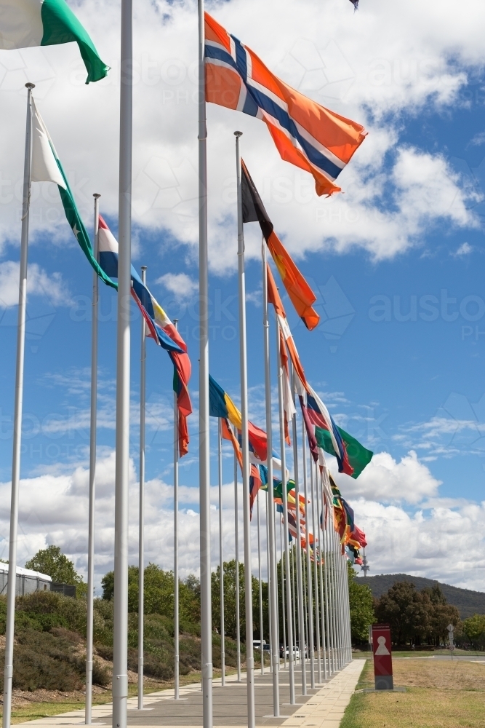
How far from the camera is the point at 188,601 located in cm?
7950

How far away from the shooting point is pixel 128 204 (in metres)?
9.55

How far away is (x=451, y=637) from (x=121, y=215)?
5547 cm

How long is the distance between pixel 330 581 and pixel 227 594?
1326cm

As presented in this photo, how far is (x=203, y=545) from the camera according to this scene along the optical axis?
11.4 meters

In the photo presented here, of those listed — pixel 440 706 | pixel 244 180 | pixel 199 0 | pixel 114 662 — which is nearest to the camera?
pixel 114 662

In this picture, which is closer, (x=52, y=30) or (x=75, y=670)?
(x=52, y=30)

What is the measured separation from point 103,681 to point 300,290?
60.3 feet

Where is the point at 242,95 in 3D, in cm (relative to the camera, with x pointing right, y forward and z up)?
(0, 1230, 405)

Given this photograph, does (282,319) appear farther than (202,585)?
Yes

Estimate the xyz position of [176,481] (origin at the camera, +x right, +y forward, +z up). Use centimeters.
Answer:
(-183, 2248, -324)

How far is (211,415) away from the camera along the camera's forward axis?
22.0m

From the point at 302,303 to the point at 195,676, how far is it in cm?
3007

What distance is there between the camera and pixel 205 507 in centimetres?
1141

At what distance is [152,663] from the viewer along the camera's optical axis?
34.2 metres

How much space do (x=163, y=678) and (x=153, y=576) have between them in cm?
4646

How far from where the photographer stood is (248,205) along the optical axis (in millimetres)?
14867

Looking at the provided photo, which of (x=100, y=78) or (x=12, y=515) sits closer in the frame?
(x=100, y=78)

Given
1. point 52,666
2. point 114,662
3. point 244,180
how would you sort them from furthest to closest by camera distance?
point 52,666 → point 244,180 → point 114,662

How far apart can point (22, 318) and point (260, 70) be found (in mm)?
5843

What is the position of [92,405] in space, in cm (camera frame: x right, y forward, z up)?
(-317, 1722, -88)

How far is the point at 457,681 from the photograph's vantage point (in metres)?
34.1

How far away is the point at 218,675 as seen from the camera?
41219 millimetres
